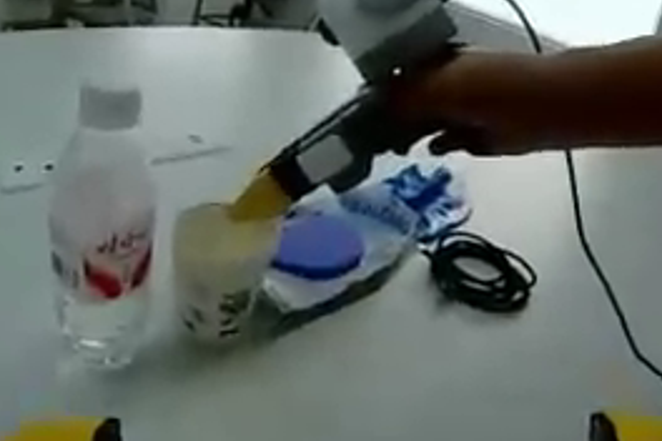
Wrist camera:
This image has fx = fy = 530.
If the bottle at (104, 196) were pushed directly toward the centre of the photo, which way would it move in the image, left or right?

right

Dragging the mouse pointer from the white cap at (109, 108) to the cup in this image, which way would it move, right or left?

right

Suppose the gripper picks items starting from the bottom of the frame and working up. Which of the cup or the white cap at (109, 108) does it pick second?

the white cap

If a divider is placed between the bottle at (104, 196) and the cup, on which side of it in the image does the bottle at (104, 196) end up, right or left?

left

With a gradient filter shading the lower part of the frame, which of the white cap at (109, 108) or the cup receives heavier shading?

the cup

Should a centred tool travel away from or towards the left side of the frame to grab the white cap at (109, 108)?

towards

